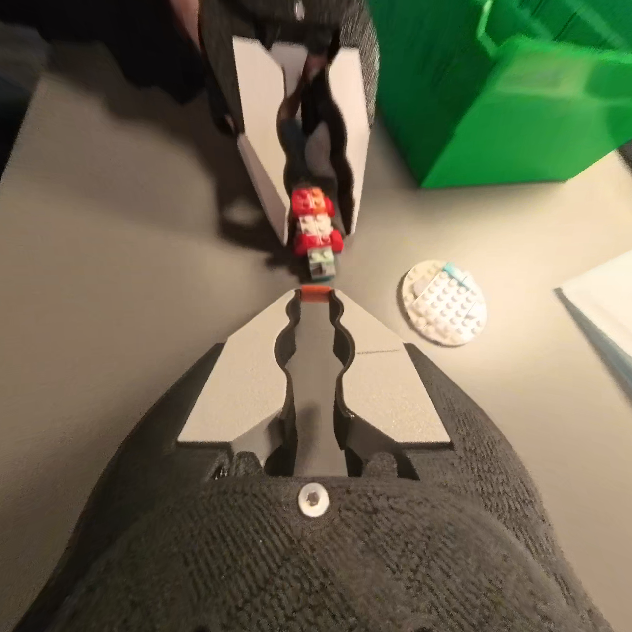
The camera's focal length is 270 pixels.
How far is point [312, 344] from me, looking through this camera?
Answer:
16.0 cm
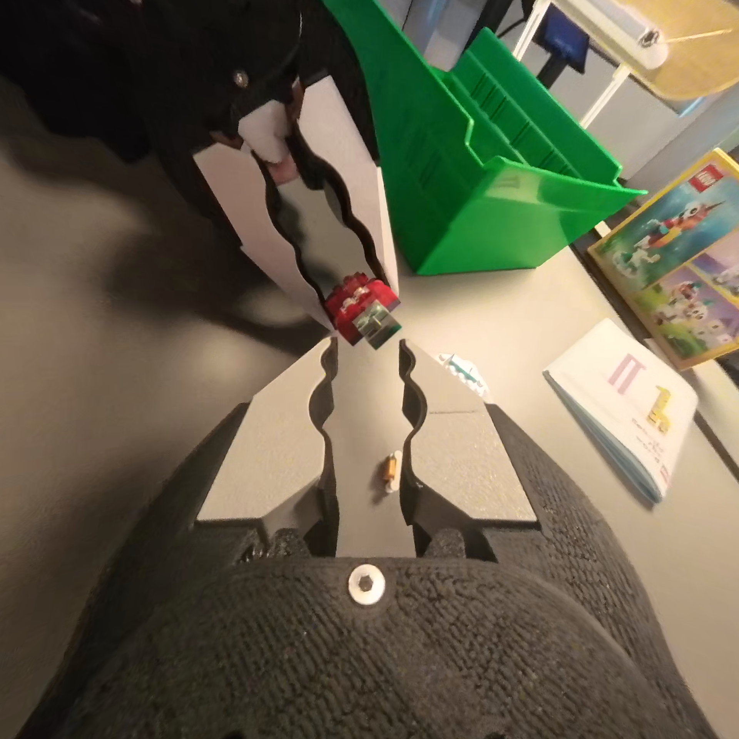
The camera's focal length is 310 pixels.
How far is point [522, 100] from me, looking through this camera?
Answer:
34.0 cm
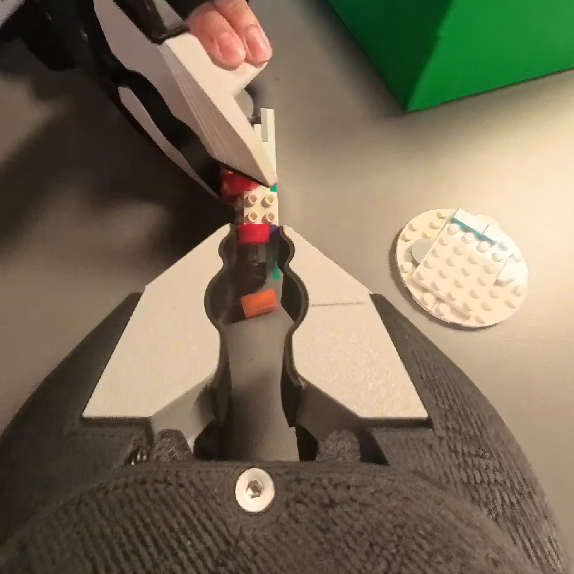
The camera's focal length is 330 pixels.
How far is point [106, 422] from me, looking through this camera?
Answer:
6.3 cm
